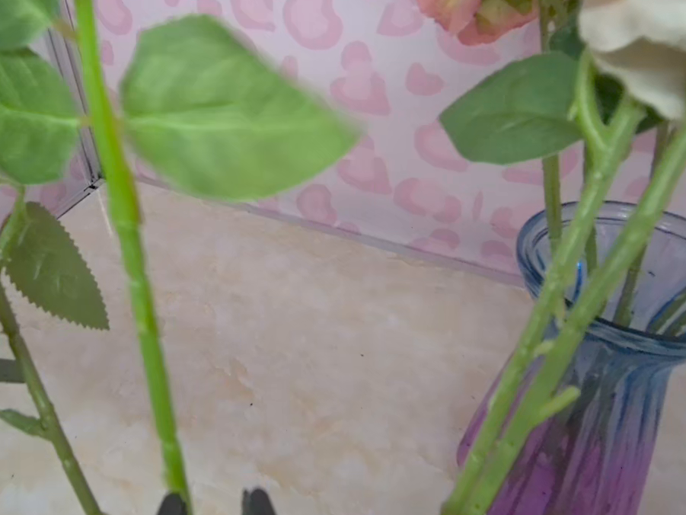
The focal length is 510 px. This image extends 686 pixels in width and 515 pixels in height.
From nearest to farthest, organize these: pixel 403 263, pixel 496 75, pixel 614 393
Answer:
1. pixel 496 75
2. pixel 614 393
3. pixel 403 263

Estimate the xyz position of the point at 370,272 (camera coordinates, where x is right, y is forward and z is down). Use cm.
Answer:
(2.5, 61.5, 1.5)

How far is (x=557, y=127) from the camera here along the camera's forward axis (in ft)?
0.458

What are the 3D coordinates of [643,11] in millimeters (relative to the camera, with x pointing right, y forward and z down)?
(51, 106, -42)

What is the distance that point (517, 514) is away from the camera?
37.5cm

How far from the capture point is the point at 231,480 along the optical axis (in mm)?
425

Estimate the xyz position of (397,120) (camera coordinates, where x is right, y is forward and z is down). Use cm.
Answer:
(5.4, 59.2, -14.2)

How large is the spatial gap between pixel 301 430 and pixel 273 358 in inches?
3.06

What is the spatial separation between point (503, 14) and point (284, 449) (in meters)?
0.342

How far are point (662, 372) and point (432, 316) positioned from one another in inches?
11.00

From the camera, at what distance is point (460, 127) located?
5.71 inches

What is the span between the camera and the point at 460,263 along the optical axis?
645 millimetres

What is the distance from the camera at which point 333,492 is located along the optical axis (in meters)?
0.427

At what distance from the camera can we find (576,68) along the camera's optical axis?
12.9 cm

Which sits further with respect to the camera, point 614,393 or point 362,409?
point 362,409

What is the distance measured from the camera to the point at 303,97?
0.326 feet

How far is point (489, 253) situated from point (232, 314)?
0.299 meters

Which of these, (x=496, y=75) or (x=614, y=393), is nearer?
(x=496, y=75)

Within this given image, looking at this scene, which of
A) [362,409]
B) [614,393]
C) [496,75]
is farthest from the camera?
[362,409]

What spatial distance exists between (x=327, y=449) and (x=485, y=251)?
302mm

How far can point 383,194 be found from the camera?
650 mm

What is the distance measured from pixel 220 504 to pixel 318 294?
0.790 ft
